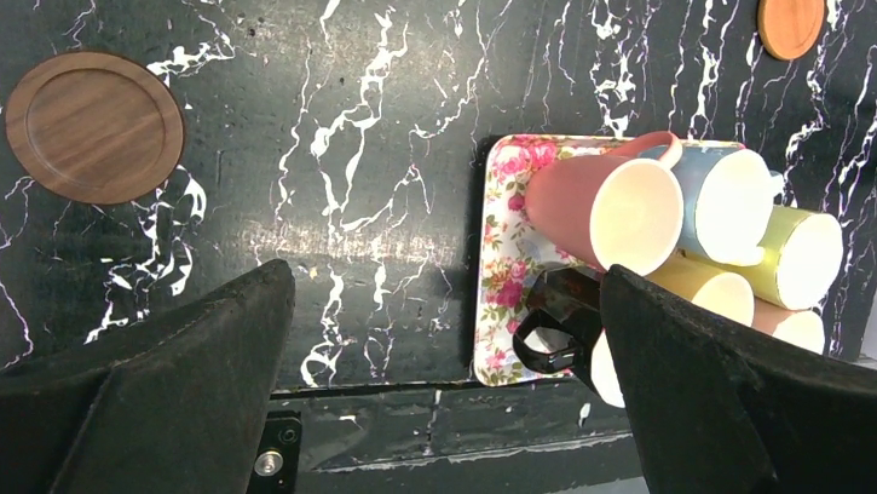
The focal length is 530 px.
<question>In the left-right direction, how far is the dark brown coaster at (94, 127) from the fingers? (in mm) No need to be exact. Leave out the unit. Use signs: + is left.</question>
<answer>209</answer>
<question>Would you say the floral tray at (500, 277) is less than 200 millimeters from the gripper's fingertips?</question>
<answer>No</answer>
<question>the depth at the dark brown coaster at (94, 127)? (in mm) No need to be exact. Leave out the unit.</question>
<answer>304</answer>
